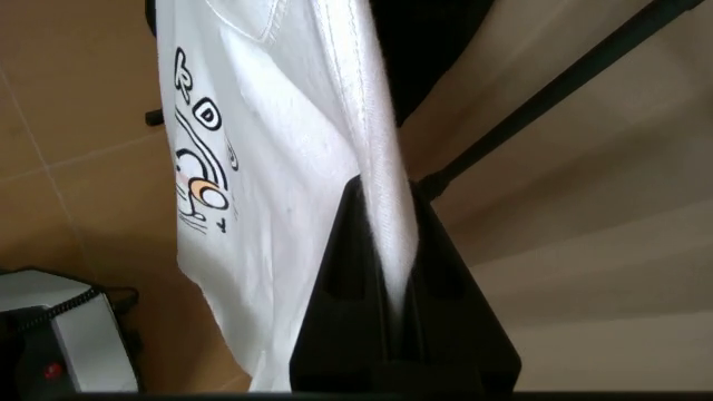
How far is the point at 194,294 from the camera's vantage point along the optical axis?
106.2 cm

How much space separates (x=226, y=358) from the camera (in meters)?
1.048
